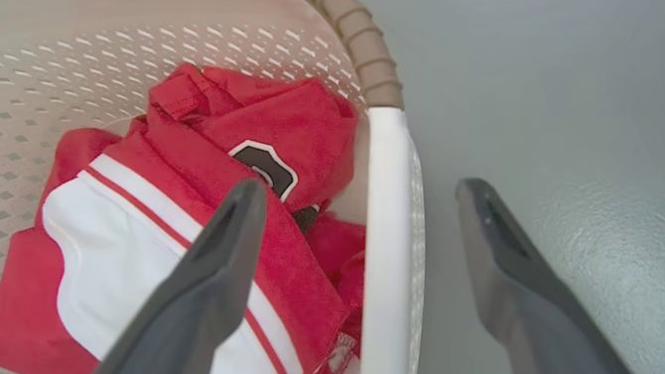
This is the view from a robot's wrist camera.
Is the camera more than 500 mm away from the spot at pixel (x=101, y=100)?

No.

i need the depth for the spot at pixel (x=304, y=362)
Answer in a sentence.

The distance between the lens and the spot at pixel (x=304, y=362) is 223 mm.

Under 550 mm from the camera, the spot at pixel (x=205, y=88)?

Yes.

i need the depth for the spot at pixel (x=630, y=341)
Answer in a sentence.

The spot at pixel (x=630, y=341) appears at a camera distance of 226 mm.

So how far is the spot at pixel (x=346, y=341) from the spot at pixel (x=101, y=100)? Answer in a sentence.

As the crow flies, the spot at pixel (x=346, y=341) to the spot at pixel (x=101, y=100) is 200 mm.

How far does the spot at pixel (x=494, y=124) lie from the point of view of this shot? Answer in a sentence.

The spot at pixel (x=494, y=124) sits 261 mm from the camera.

